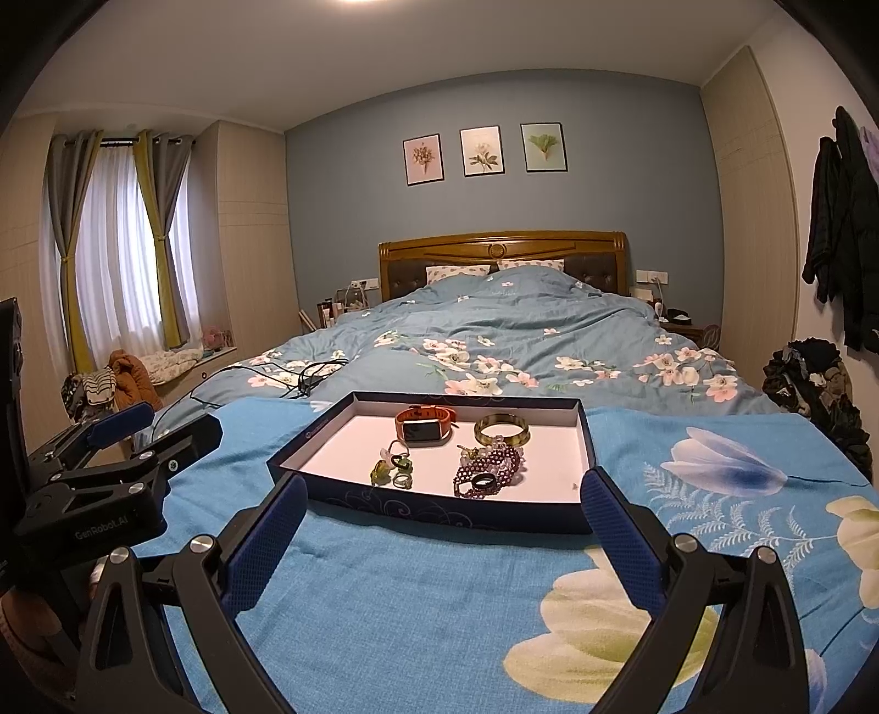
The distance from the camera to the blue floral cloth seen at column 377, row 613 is 174 millimetres.
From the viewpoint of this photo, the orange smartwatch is 367 millimetres away.
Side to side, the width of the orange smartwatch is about 66 millimetres.
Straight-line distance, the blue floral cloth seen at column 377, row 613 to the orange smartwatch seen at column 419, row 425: 217 millimetres.
